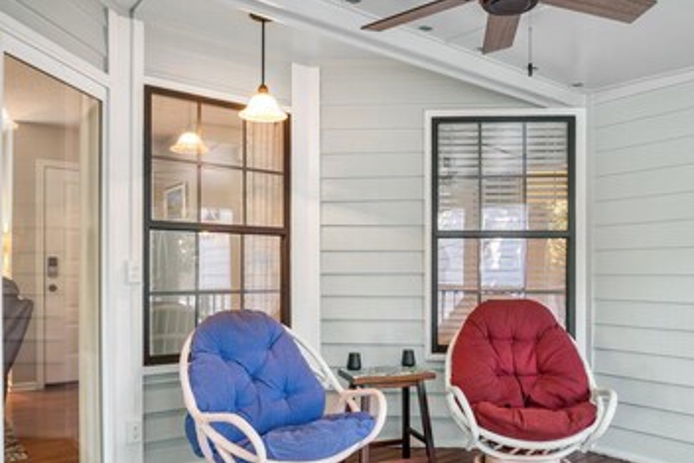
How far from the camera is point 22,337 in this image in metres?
2.70

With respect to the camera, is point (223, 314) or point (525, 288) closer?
point (223, 314)

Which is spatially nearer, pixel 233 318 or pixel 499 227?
pixel 233 318

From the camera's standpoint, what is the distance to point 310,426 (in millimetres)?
2753

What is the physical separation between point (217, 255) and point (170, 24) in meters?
1.41

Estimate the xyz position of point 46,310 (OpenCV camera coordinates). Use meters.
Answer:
(-1.45, 0.39, 2.87)

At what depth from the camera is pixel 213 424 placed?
105 inches

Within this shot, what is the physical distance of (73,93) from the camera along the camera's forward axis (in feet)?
10.2

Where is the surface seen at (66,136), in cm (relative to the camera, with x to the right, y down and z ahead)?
(-142, -47, 304)

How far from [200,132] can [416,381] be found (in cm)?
205

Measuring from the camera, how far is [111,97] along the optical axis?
3.31 m

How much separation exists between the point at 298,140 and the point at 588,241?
7.13 ft

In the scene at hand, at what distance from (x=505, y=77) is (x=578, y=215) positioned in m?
1.12

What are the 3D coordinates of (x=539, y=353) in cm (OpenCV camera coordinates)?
(119, 76, 348)

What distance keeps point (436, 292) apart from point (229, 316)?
1572 millimetres

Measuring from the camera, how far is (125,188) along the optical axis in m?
3.34

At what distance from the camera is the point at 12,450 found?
2.66 meters

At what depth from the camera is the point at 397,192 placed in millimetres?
4088

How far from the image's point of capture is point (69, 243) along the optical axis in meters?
3.05

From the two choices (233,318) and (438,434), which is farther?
(438,434)

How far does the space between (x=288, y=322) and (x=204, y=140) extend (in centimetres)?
131
